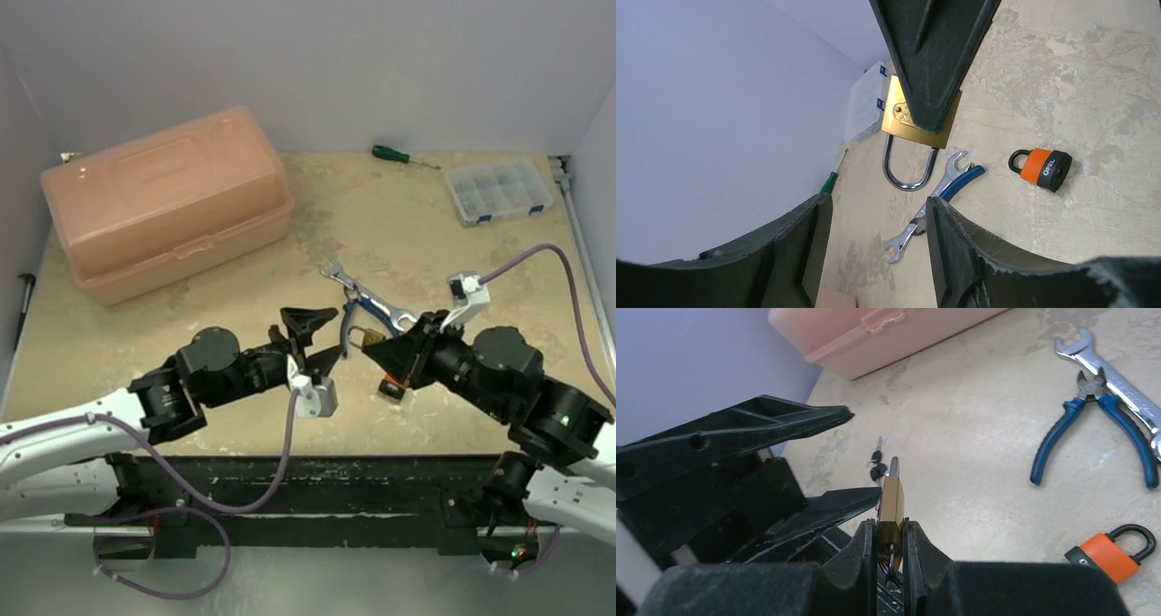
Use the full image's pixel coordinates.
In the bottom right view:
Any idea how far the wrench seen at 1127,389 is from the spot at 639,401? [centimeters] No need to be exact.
Just about 80 cm.
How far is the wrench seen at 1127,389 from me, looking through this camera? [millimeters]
The camera is 309 mm from the wrench seen at 1127,389.
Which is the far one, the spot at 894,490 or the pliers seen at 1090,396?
The pliers seen at 1090,396 is more distant.
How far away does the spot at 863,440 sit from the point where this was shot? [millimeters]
Maybe 573 mm.
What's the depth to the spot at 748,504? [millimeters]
About 197 mm from the camera.
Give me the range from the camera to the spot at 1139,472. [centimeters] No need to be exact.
The depth is 29 cm.
